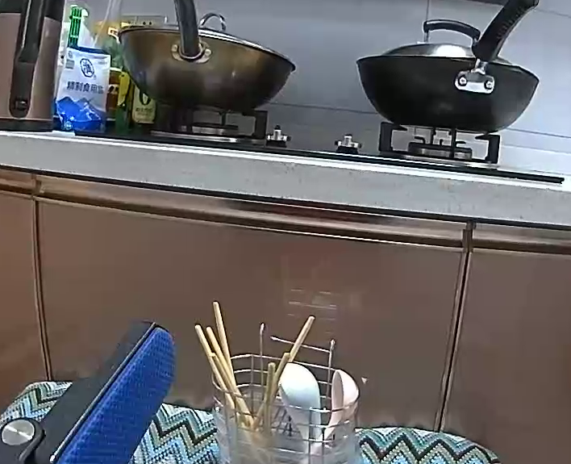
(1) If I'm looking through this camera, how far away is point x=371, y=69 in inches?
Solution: Somewhere near 31.0in.
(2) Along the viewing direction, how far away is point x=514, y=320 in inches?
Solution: The depth is 22.1in.
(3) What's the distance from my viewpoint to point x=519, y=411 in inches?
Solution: About 23.0in from the camera.
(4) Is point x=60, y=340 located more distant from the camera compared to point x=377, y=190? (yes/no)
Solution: Yes.
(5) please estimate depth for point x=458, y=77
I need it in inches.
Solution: It's roughly 26.4in from the lens.
